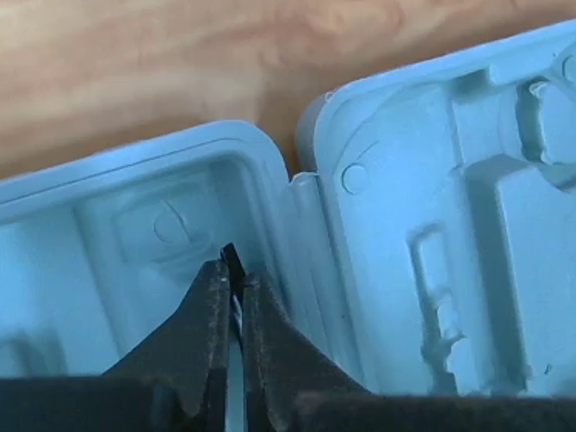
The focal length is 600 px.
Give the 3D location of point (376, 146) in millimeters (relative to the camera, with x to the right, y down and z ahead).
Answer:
(22, -18, 155)

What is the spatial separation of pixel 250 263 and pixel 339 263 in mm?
21

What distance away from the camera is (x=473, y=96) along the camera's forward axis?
16.3 centimetres

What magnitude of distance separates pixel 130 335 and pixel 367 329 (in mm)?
62

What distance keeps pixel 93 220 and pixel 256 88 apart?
0.168ft

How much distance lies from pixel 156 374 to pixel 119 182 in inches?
1.97

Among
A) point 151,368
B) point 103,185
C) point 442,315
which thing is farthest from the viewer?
point 442,315

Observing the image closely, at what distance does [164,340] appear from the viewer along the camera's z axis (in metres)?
0.095

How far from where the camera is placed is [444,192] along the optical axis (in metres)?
0.167

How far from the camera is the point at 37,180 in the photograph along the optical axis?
11.4cm

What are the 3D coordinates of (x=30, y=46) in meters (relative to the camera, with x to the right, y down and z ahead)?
(-0.056, -0.037, 0.125)

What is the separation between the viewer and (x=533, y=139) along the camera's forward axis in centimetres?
17.0

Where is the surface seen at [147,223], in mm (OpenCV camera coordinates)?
(-32, 2, 135)

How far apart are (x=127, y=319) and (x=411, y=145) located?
0.277 ft

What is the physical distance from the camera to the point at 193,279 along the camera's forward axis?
14.3 cm

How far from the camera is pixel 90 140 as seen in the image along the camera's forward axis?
134mm

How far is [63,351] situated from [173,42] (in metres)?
0.075

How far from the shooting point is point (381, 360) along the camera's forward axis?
169mm

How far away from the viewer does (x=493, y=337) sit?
0.604 feet

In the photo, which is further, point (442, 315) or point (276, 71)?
point (442, 315)

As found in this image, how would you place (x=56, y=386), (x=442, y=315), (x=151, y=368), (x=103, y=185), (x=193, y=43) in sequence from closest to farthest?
(x=56, y=386) → (x=151, y=368) → (x=103, y=185) → (x=193, y=43) → (x=442, y=315)

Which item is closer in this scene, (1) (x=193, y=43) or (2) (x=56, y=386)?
(2) (x=56, y=386)

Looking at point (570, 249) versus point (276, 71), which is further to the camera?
point (570, 249)
